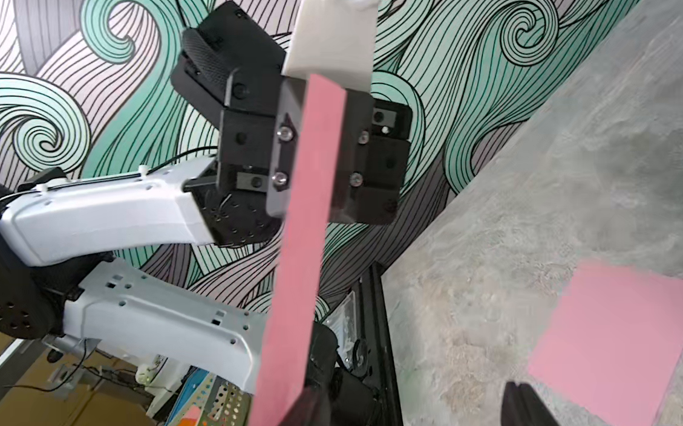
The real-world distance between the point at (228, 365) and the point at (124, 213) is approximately 7.1 inches.
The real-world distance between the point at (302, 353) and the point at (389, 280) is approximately 23.9 inches.
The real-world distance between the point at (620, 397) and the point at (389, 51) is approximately 21.7 inches.
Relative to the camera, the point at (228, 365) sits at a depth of 17.8 inches.
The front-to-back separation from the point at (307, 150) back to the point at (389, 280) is 23.1 inches.
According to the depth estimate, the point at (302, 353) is 4.4 inches from the camera.
